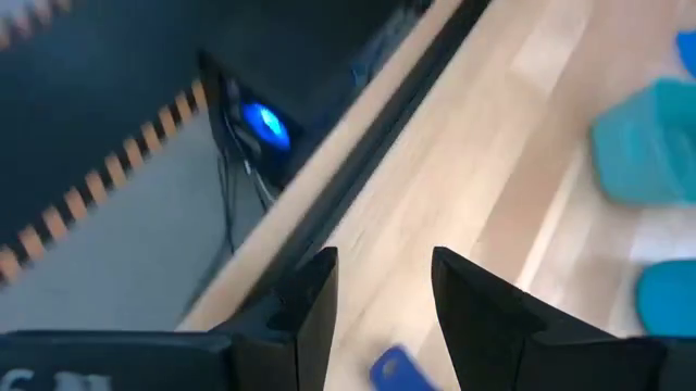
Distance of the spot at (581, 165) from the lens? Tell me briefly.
Estimated at 0.32 meters.
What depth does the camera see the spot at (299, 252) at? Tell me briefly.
That's 0.22 meters.
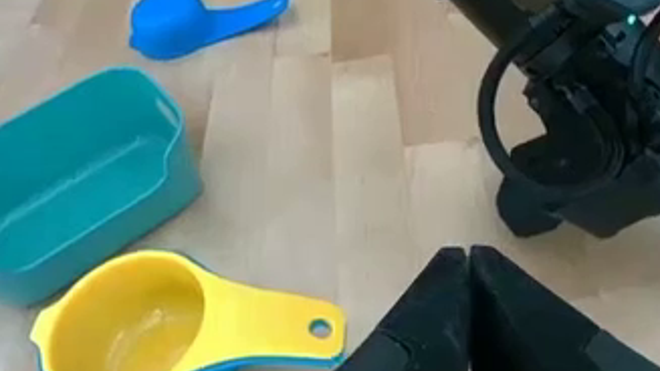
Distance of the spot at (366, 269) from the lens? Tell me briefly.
Estimated at 0.38 meters.
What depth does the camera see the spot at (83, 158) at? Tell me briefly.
That's 0.47 meters.
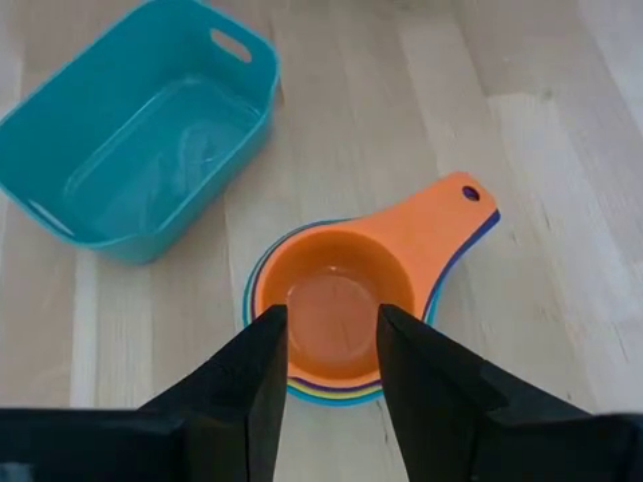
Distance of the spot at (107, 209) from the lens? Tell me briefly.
Estimated at 0.27 meters.
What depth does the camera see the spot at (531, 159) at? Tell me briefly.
That's 0.30 meters.
